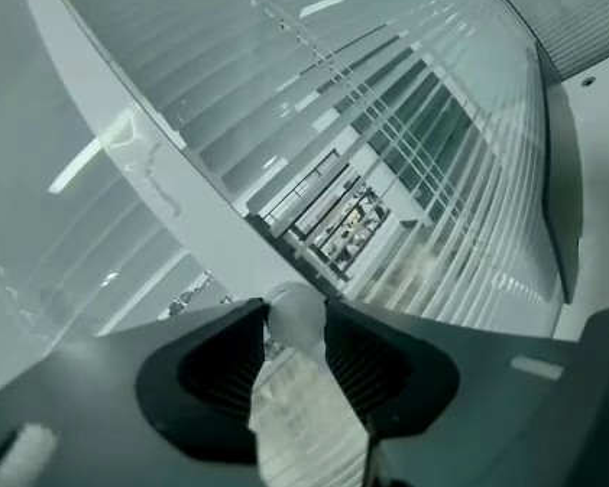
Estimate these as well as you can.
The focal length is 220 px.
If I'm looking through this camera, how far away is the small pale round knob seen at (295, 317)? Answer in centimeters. That's 10.9 centimeters.
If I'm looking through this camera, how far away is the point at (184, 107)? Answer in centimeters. That's 13.2 centimeters.
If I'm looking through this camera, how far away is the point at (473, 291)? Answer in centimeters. That's 21.8 centimeters.
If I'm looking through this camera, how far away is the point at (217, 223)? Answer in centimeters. That's 10.6 centimeters.
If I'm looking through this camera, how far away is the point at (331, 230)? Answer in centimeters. That's 16.9 centimeters.
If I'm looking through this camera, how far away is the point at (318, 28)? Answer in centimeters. That's 15.6 centimeters.
